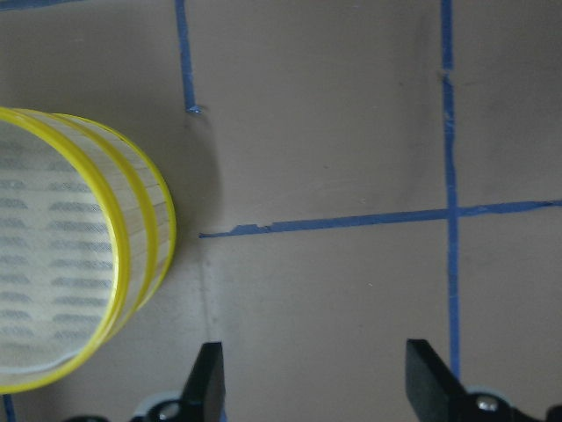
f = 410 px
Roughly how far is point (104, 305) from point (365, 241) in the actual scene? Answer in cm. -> Estimated: 24.2 centimetres.
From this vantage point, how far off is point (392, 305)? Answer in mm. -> It's about 411 millimetres away.
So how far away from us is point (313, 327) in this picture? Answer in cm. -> Looks like 41.9 centimetres.
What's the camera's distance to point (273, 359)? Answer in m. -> Depth: 0.426 metres.
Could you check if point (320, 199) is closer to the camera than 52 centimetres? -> Yes.
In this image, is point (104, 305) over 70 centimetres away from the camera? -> No.
